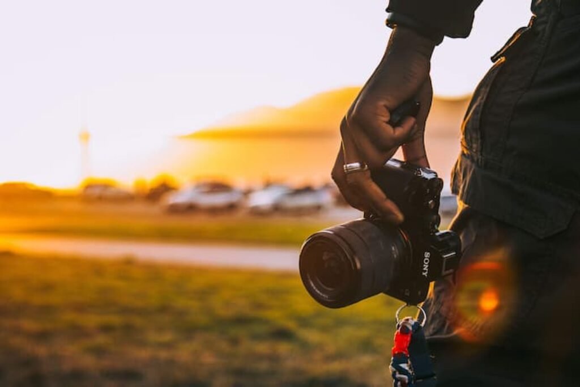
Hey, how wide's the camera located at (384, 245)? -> 4.7 inches
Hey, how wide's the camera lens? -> 2.6 inches
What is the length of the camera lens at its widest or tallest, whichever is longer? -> 3.7 inches
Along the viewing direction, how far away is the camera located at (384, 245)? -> 37.0 inches
